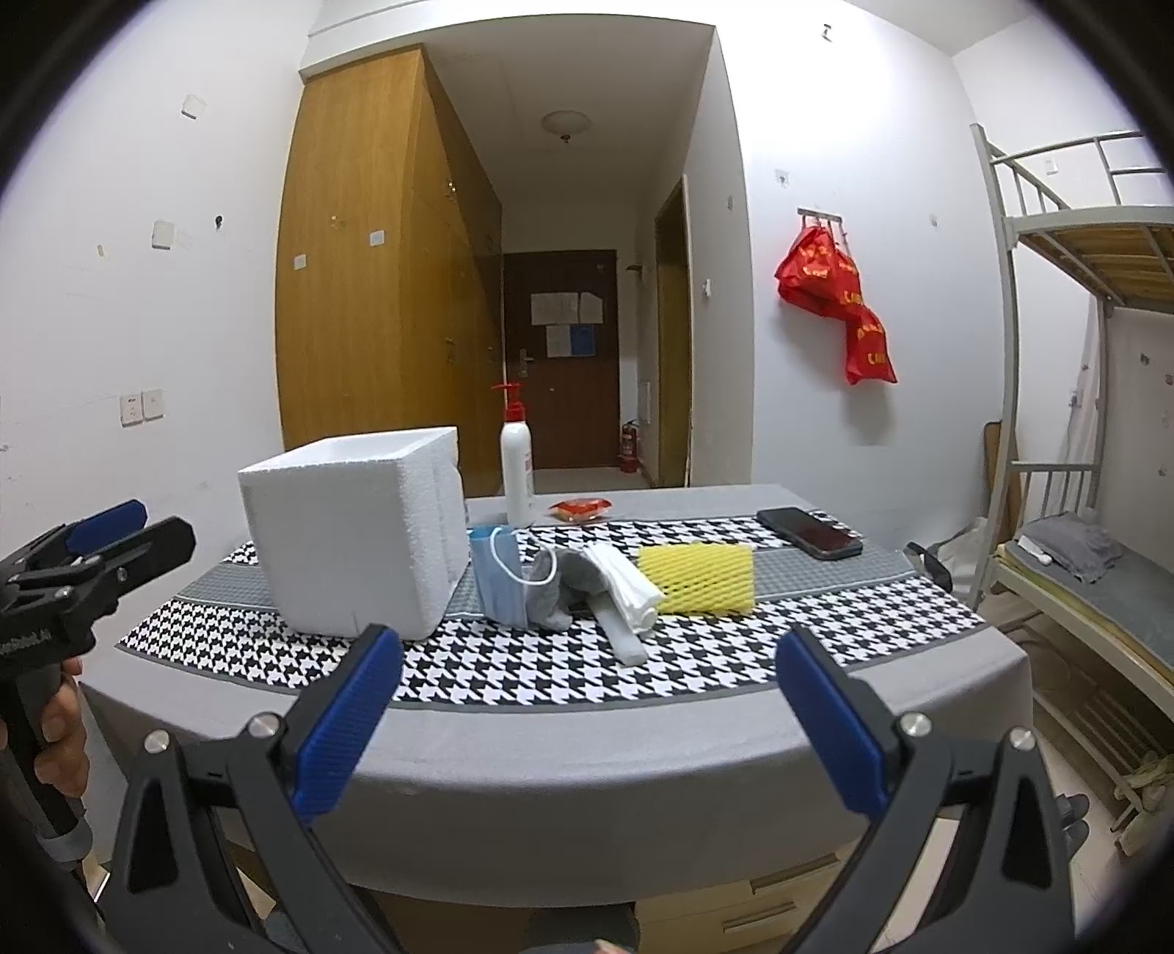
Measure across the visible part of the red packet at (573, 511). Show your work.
True size ≈ 8.7 cm
Edge pixels: (549, 511), (607, 511)
Size in pixels = 607 − 549 = 58 px
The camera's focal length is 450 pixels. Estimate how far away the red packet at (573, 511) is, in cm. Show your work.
Depth = focal length × true size ÷ size in pixels = 450 × 8.7 ÷ 58 = 67.5 cm
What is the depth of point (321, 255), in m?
1.352
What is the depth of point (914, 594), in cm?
38.2
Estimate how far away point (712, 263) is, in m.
1.747
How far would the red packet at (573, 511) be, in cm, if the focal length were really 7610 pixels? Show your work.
Depth = focal length × true size ÷ size in pixels = 7610 × 8.7 ÷ 58 = 1141.5 cm
